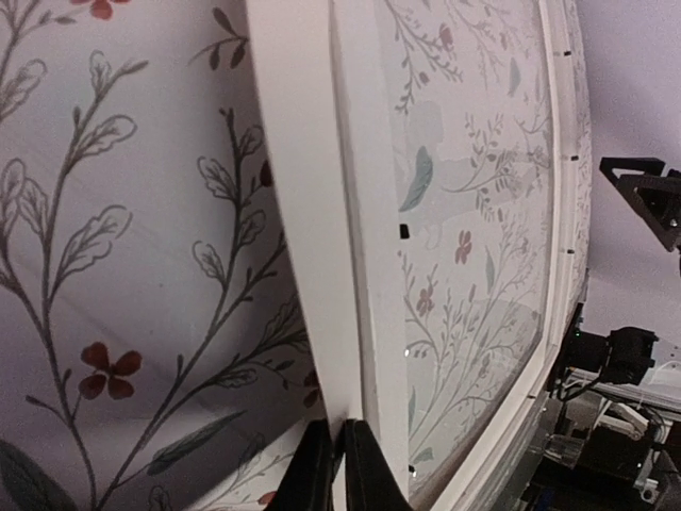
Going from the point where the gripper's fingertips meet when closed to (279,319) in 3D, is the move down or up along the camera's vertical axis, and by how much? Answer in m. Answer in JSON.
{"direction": "up", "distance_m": 0.034}

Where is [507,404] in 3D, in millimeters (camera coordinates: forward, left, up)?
(258, -140, -126)

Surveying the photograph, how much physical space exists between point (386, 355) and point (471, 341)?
0.291 feet

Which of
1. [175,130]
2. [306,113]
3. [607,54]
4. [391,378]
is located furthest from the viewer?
[607,54]

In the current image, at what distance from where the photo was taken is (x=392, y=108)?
0.109 metres

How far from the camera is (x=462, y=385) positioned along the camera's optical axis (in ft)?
0.612

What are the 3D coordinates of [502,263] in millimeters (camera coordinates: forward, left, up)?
(202, -99, -8)

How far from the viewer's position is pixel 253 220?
0.081 metres

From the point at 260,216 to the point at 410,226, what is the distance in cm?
6.1

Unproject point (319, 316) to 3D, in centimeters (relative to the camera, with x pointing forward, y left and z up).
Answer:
(9.7, 0.5, -1.8)

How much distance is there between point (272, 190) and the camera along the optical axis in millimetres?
83

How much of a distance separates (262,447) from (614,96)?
2.291ft

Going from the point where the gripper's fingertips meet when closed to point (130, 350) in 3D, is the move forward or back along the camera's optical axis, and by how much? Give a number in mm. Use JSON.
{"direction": "back", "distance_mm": 30}

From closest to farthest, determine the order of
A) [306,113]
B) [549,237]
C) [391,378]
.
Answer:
[306,113] → [391,378] → [549,237]

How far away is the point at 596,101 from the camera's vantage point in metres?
0.484

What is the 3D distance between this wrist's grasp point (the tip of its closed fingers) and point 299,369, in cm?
2.2

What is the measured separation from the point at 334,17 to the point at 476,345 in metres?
0.176

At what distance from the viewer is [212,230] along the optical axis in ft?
0.243

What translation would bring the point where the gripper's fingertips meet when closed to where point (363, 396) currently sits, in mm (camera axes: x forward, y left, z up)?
(20, -8, 3)

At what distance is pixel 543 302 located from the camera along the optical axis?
0.307 metres

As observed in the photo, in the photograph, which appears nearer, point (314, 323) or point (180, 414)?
point (180, 414)

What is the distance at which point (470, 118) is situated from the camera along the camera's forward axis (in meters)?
0.150

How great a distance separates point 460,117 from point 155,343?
14.0 cm

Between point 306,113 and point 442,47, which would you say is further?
point 442,47

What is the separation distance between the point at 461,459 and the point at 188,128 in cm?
25.4

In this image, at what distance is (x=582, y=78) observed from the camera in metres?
0.418
